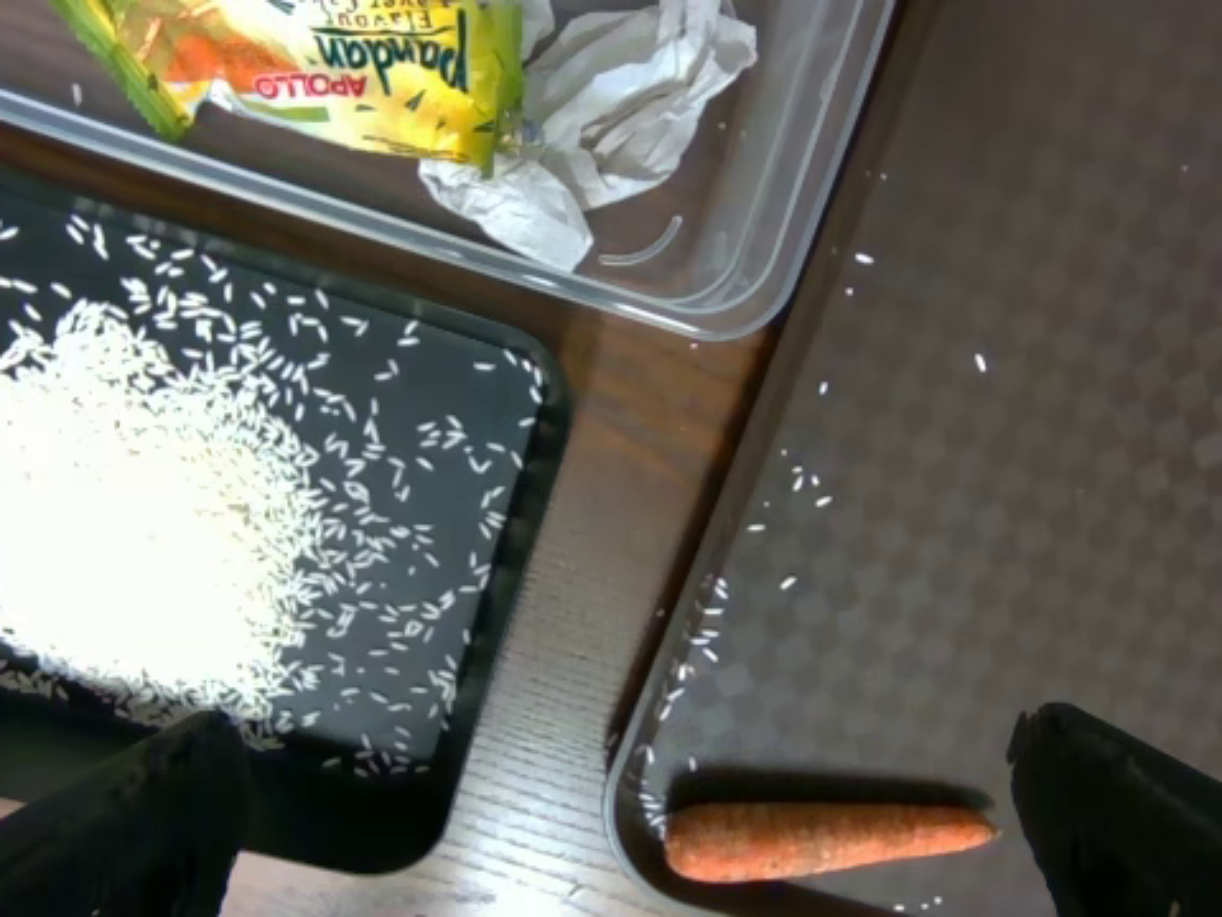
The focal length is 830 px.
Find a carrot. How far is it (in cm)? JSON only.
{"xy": [752, 841], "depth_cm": 30.8}
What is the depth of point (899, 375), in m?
0.295
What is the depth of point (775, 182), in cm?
28.0
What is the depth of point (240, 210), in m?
0.268
